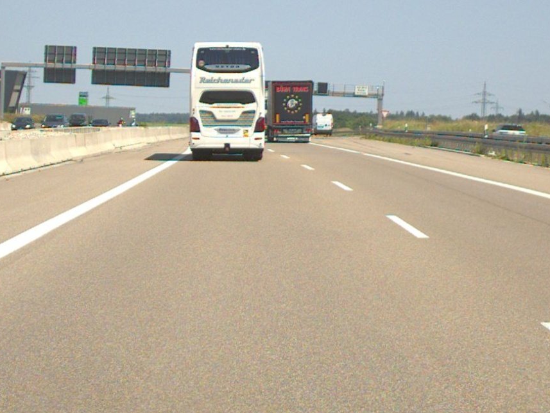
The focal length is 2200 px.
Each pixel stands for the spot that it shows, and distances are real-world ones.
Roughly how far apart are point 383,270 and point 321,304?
151 inches

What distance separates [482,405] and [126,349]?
3.23 meters

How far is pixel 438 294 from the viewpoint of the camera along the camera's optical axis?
18658 mm

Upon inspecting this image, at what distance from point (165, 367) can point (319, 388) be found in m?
1.39

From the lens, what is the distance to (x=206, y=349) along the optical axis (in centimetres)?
1406

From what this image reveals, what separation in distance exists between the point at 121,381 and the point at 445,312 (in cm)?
504

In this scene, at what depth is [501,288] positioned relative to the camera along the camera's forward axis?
19.3 m

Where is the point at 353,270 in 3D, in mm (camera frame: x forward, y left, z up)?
(21361, -760, -612)

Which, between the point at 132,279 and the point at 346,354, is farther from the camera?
the point at 132,279

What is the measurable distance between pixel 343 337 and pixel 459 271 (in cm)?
665

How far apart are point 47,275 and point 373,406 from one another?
935 cm

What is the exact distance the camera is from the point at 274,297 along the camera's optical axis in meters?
18.2

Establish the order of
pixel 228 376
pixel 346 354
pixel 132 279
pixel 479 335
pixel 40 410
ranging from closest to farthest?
1. pixel 40 410
2. pixel 228 376
3. pixel 346 354
4. pixel 479 335
5. pixel 132 279

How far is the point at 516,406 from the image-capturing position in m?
11.5

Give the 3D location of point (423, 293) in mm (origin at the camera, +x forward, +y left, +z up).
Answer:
(18674, -1255, -736)

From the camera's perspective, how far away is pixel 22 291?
18.6m

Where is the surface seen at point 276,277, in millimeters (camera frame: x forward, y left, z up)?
(20469, -12, -653)

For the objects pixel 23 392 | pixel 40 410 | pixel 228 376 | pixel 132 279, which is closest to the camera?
pixel 40 410

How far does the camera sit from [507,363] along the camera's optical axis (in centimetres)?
1357

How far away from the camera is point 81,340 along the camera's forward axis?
1471cm

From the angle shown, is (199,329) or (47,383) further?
(199,329)

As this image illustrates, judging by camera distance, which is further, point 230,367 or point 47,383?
point 230,367

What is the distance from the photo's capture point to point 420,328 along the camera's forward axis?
15650 mm
